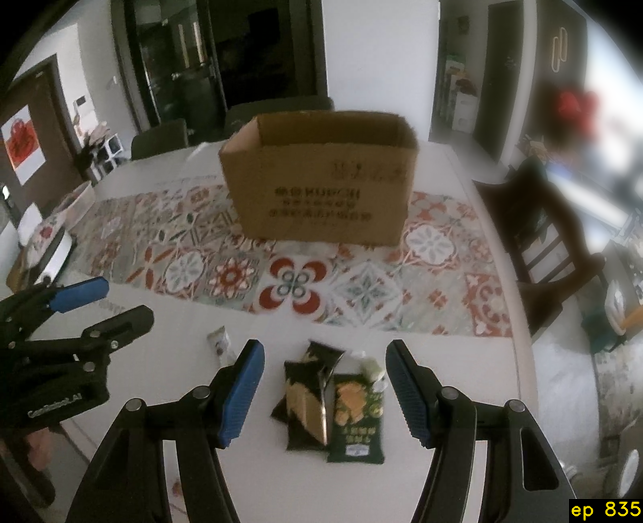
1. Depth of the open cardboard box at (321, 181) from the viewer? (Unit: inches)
10.4
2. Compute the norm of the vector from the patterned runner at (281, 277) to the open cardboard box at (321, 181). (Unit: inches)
5.2
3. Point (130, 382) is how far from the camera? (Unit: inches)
8.9
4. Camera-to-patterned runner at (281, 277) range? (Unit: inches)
12.5
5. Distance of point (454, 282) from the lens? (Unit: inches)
11.6
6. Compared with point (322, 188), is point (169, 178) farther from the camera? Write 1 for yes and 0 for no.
1
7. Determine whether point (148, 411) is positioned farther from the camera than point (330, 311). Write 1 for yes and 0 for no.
0
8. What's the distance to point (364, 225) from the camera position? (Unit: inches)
12.2
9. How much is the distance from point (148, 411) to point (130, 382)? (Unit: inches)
10.5
